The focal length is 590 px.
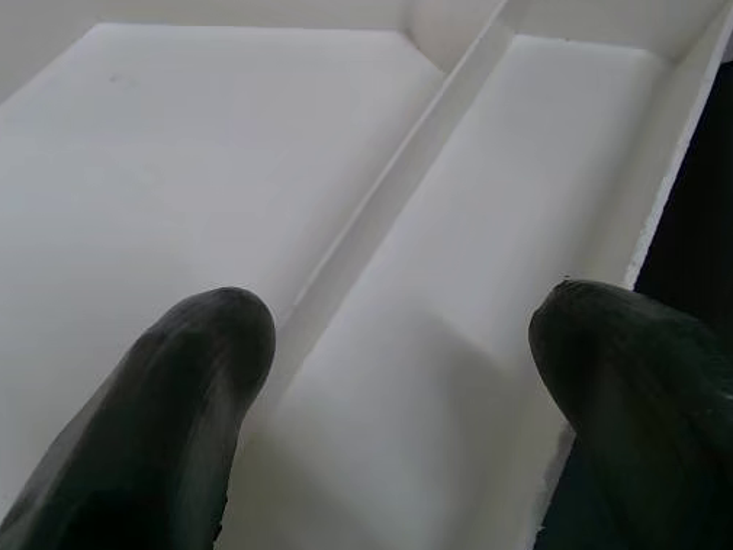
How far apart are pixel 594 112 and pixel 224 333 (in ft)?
0.484

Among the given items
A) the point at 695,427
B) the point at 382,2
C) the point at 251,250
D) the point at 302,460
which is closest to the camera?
the point at 695,427

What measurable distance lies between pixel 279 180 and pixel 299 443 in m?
0.085

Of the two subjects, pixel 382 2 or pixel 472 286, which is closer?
pixel 472 286

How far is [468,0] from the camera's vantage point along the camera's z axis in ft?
0.644

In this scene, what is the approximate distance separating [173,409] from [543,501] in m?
0.061

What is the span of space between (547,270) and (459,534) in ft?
0.225

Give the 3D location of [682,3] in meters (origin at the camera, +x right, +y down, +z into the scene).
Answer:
(0.098, -0.084, 0.183)

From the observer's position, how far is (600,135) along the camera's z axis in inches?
6.92

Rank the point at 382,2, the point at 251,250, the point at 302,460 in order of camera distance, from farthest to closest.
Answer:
the point at 382,2 > the point at 251,250 > the point at 302,460

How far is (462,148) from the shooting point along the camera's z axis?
0.173 meters

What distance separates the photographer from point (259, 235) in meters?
0.163

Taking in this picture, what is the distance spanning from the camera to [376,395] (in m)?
0.129

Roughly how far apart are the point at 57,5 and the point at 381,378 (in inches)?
7.29

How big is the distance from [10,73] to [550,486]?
8.44 inches

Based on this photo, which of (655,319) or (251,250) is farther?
(251,250)

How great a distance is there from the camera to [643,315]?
0.077 m

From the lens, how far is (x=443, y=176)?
167 mm

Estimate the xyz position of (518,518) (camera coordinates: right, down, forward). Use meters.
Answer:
(0.024, 0.039, 0.092)

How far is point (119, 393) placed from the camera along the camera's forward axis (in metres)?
0.065

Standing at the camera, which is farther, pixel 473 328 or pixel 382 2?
pixel 382 2

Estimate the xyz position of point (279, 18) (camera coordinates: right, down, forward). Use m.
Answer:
(-0.033, -0.098, 0.222)

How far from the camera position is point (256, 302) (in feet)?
0.317
